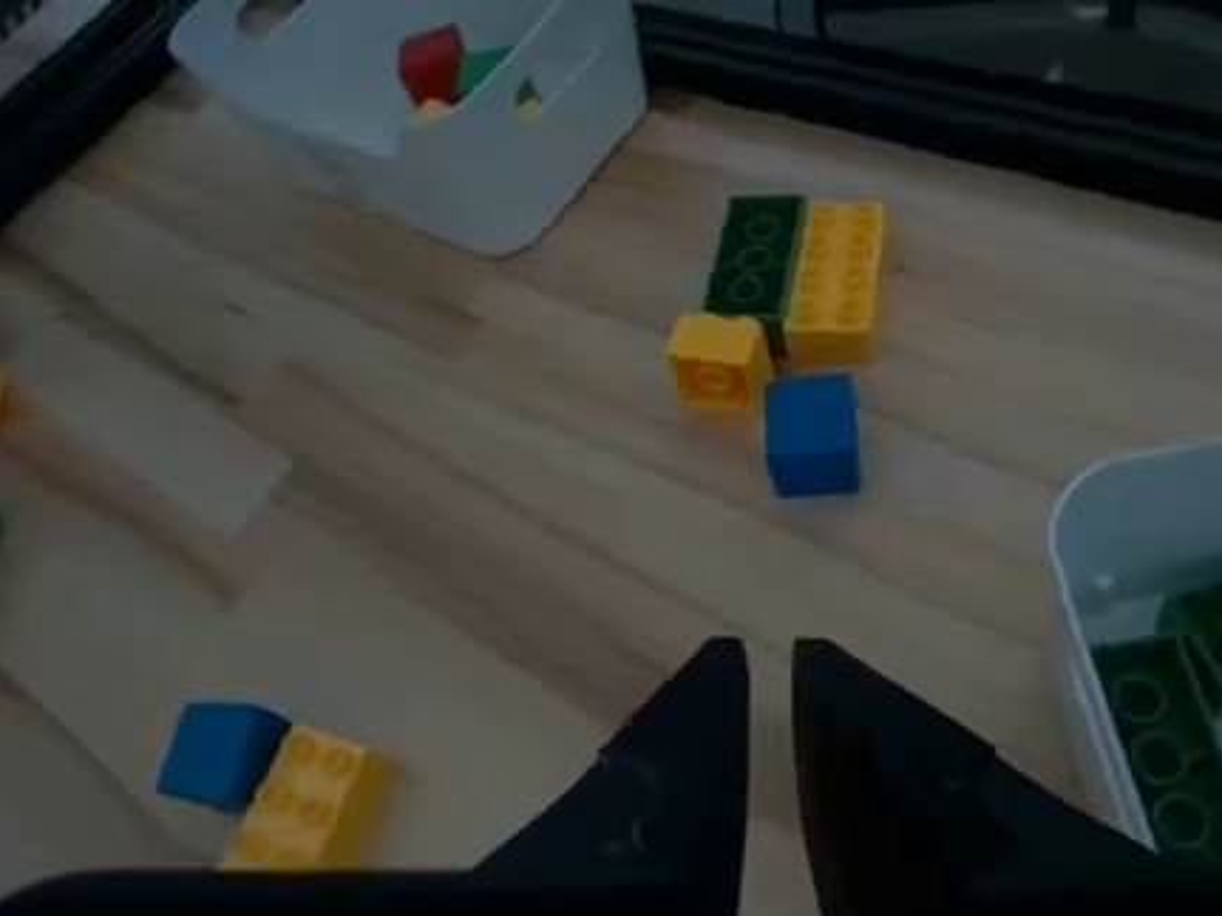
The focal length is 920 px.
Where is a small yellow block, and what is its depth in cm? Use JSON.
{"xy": [718, 355], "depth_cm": 32.5}
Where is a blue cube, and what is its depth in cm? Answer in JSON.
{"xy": [812, 426], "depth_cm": 30.4}
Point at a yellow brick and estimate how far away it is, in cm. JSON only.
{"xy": [310, 820], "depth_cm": 28.7}
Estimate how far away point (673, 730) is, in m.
0.08
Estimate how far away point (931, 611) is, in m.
0.30
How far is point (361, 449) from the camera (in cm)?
38.5
